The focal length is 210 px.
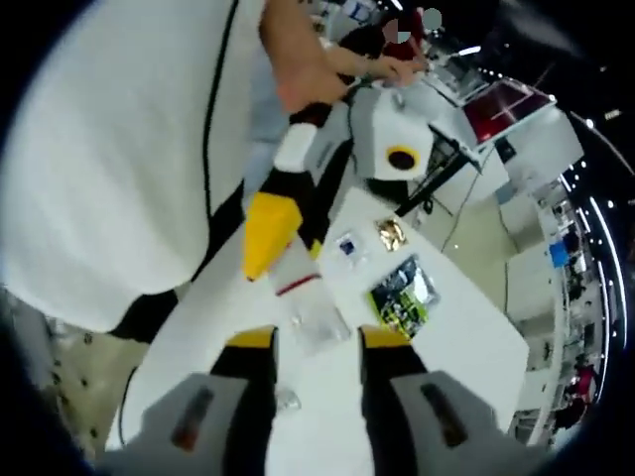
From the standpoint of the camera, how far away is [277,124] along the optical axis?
600mm

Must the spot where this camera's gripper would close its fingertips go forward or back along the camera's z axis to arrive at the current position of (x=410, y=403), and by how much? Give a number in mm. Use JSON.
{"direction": "back", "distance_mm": 87}

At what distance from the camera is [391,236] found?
37.6 cm

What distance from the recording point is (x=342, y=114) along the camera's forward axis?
130mm

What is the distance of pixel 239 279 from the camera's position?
0.257 metres

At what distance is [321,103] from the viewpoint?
0.436 feet

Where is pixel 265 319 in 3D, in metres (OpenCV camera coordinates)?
(-0.068, 0.109, 0.246)

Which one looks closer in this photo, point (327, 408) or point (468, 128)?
point (327, 408)

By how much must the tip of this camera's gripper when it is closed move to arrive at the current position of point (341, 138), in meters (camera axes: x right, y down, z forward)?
(0.005, -0.125, 0.010)

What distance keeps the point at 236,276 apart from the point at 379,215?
0.279 meters

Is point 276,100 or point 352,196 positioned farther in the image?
point 276,100

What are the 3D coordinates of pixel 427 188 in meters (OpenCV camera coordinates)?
(0.375, -0.161, 0.635)

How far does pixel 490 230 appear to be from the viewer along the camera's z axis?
2.078 metres

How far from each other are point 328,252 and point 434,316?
246 mm

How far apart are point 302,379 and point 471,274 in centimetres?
201.5

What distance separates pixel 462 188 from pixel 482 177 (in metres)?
0.235

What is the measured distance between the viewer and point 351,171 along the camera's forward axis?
0.584 feet

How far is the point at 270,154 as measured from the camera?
24.20 inches

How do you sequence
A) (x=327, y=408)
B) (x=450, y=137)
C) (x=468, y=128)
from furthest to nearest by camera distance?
(x=468, y=128) → (x=450, y=137) → (x=327, y=408)

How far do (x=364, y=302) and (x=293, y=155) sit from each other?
25.8cm

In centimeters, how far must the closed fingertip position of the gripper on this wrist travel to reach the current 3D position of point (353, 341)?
17.8

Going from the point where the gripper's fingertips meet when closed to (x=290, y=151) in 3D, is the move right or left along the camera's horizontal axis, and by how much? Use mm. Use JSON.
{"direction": "left", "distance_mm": 27}

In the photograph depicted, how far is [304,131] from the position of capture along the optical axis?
0.363 ft

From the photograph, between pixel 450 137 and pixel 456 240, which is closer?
pixel 450 137

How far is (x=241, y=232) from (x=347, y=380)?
10.37 inches

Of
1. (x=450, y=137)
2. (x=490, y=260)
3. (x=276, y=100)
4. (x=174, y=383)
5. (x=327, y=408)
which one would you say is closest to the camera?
(x=174, y=383)

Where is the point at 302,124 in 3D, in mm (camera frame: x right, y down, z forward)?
(-10, -67, 113)
